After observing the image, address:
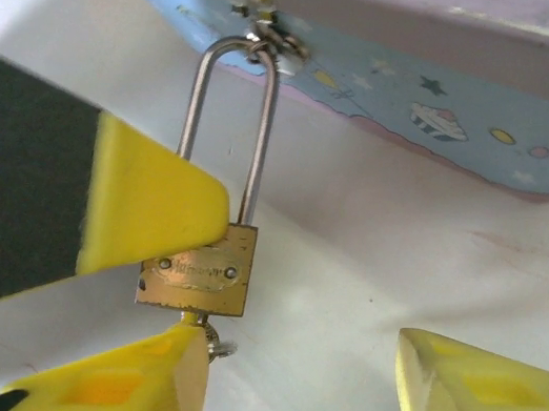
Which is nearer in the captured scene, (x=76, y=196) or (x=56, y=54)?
(x=76, y=196)

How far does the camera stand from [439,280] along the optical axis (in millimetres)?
121

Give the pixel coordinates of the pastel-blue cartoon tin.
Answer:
(467, 106)

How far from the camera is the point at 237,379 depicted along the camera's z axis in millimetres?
140

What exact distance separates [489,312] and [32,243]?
11.2 cm

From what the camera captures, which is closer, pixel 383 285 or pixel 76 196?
pixel 76 196

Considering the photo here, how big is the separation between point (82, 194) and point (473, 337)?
4.13 inches

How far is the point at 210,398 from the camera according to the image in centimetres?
14.3

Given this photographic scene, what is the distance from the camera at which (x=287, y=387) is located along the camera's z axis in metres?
0.132

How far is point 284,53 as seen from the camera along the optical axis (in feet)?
0.385

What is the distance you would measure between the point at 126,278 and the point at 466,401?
0.485 feet

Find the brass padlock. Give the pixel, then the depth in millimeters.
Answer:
[199, 269], 102 millimeters

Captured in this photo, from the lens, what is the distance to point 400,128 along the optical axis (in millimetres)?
127

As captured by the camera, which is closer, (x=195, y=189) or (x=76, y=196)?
(x=76, y=196)

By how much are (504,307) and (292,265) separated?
6.7 cm

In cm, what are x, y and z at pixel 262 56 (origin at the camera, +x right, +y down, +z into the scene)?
(-0.3, -4.3, 11.8)

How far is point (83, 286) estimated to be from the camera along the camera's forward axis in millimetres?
188

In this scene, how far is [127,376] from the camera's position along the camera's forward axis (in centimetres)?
7.3

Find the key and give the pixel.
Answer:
(215, 344)

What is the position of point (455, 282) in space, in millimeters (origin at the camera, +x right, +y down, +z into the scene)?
(53, 23, 118)
